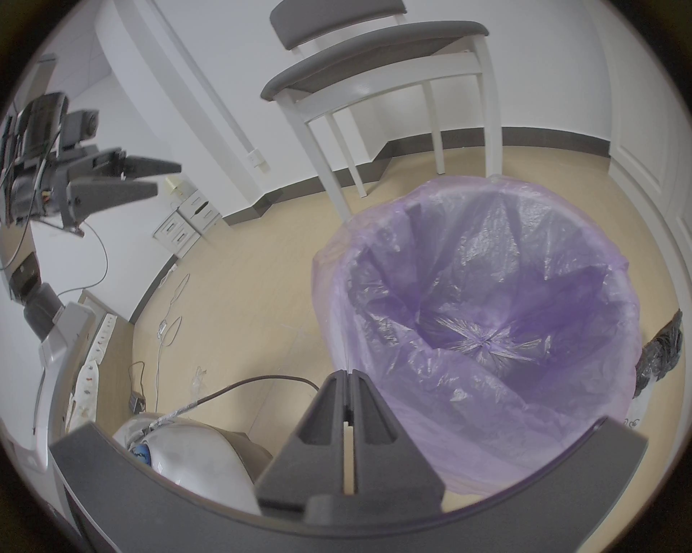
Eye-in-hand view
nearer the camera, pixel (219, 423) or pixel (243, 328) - pixel (219, 423)
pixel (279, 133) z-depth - 74.8 cm
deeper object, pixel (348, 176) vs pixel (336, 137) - pixel (348, 176)
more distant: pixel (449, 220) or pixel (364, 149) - pixel (364, 149)
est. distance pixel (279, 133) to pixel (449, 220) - 97.4 cm
